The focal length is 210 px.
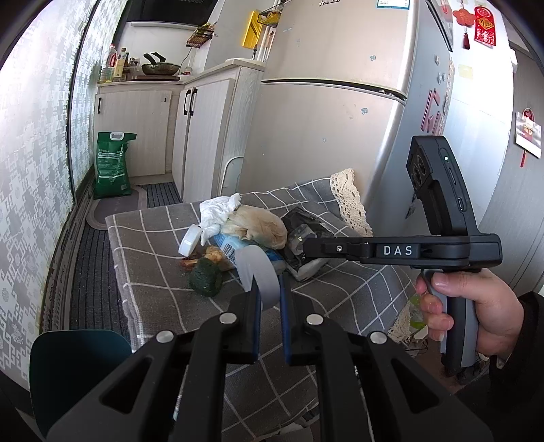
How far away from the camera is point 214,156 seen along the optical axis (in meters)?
0.606

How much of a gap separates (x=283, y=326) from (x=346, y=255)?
0.331ft

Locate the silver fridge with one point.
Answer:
(340, 136)

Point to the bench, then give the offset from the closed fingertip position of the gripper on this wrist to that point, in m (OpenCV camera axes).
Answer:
[153,258], offset (-0.098, -0.007, 0.025)

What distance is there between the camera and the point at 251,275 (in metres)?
0.104

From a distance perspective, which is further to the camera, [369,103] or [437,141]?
[369,103]

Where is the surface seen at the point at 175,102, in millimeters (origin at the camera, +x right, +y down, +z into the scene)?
(-608, -791, 1083)

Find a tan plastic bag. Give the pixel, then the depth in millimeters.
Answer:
[260,228], 177 millimeters

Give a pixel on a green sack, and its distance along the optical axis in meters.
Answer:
(112, 163), 0.964 meters

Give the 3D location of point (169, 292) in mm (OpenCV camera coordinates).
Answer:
(-73, 49, 134)

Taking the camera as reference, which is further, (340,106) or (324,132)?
(324,132)

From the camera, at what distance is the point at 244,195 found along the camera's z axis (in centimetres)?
29.1

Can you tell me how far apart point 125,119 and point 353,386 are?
147.5cm

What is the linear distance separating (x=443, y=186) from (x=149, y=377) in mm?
190

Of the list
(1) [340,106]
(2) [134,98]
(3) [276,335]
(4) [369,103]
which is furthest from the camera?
(2) [134,98]

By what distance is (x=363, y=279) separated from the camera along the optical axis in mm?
191

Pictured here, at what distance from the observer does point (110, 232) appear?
0.499 feet

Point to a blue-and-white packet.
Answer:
(235, 248)

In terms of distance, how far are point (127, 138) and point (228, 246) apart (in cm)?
132.9

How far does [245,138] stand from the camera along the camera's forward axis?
1.971 feet

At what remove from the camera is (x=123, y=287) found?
111 mm

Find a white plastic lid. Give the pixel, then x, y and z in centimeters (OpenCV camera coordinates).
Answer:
(257, 272), at (-0.7, 2.4, 10.4)

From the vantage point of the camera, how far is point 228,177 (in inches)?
25.30
